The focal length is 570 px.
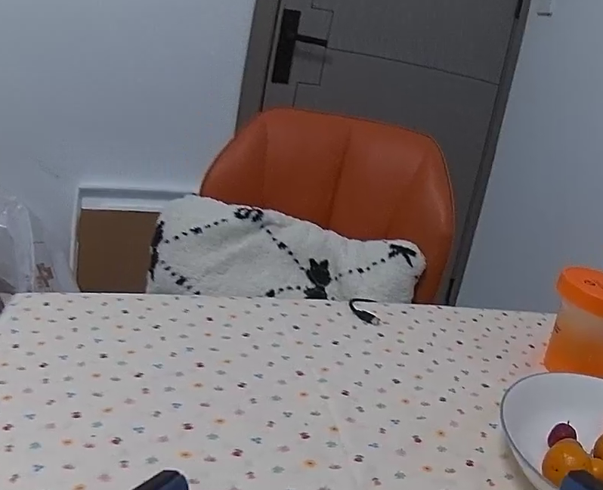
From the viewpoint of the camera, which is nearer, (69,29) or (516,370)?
(516,370)

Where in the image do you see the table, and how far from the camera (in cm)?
(247, 412), 41.7 cm

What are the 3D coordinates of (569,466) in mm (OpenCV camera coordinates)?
(185, 150, 336)

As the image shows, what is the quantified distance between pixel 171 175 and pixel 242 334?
127.9 centimetres

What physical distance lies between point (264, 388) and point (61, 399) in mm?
166

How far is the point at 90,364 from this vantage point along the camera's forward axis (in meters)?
0.451

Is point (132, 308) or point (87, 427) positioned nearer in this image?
point (87, 427)

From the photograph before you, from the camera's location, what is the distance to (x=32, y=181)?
64.39 inches

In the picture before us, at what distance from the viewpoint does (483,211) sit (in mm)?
1894

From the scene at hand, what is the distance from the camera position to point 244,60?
5.388 feet

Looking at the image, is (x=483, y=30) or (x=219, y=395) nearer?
(x=219, y=395)

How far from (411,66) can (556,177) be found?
1.884ft

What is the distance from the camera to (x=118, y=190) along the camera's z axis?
1.700 metres

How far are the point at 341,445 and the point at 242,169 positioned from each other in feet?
2.318

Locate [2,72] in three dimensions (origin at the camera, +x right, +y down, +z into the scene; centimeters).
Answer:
(-92.2, -55.8, 150.6)

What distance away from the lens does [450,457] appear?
390 millimetres

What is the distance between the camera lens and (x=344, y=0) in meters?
1.607

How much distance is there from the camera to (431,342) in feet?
1.856
